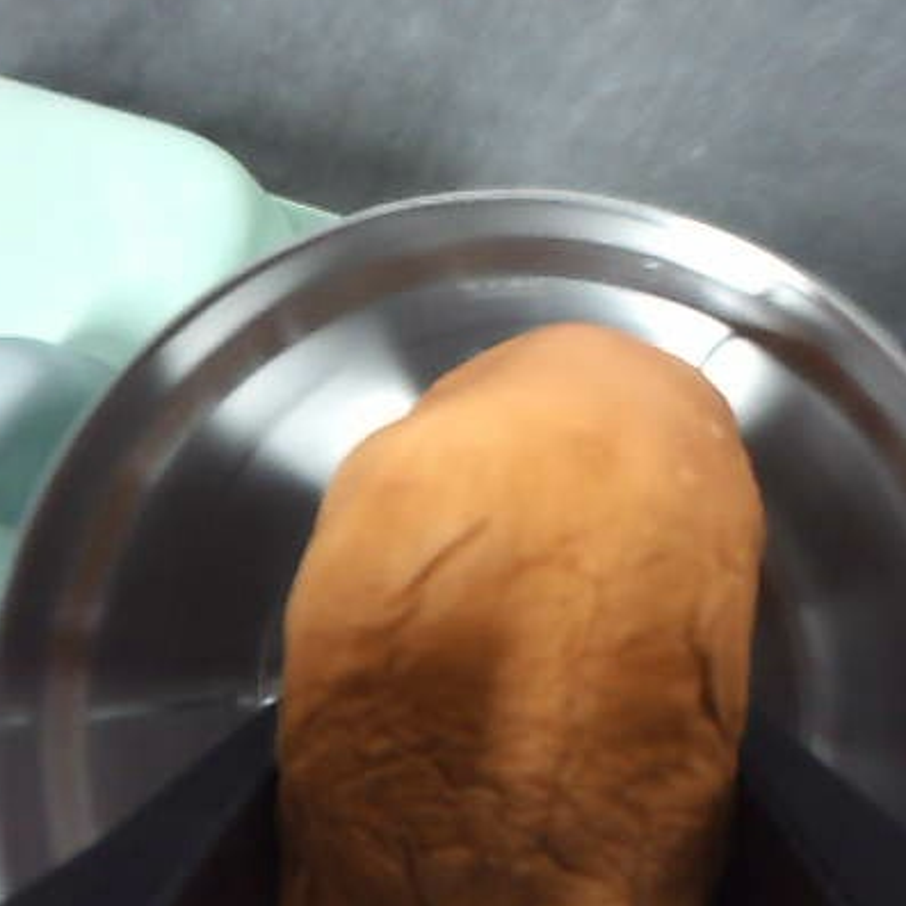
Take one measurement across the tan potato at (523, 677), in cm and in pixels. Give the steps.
Physical size ~ 4.5 cm
Edge pixels: (286, 665), (746, 690)
Apparent size = sqrt((746 - 286)**2 + (690 - 665)**2) = 461 px
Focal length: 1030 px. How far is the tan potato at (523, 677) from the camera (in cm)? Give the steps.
Distance from the camera = focal length * physical size / apparent size = 1030 * 4.5 / 461 = 10.1 cm
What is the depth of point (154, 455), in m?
0.16
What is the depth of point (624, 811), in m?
0.09
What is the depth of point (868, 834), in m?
0.09
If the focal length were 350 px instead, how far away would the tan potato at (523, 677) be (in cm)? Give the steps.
Distance from the camera = focal length * physical size / apparent size = 350 * 4.5 / 461 = 3.4 cm
